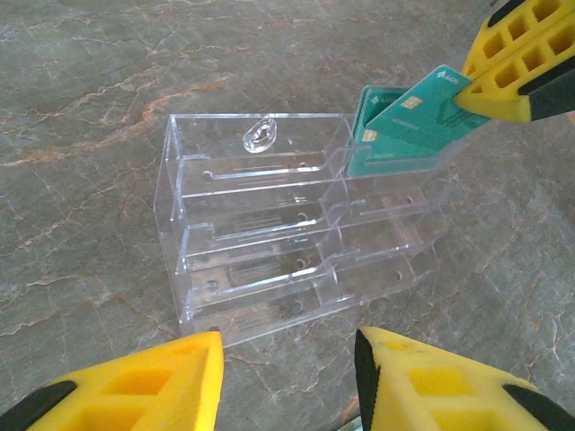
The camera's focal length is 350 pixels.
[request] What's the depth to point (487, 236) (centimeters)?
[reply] 36.5 cm.
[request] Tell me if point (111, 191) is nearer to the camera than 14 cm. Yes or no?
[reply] No.
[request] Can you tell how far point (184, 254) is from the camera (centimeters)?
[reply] 23.5 cm.
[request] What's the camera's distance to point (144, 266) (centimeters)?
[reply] 22.3 cm.
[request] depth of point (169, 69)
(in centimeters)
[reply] 29.6 cm.
